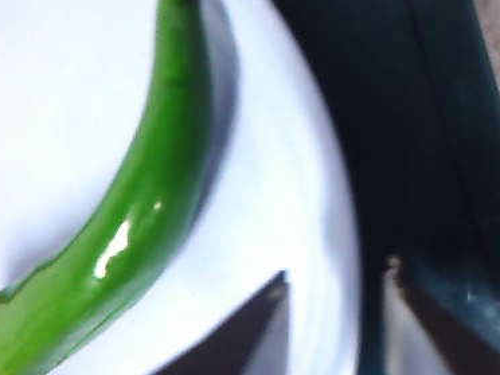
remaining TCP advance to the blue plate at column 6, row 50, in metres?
Approx. 0.074 metres.
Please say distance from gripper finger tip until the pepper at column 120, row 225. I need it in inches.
Approx. 2.2 inches.
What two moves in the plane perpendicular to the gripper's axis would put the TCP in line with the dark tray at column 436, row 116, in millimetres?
22 millimetres to the right, 35 millimetres up.
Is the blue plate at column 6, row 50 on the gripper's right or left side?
Left.
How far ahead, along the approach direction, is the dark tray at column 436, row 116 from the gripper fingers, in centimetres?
Approx. 1.5 centimetres.
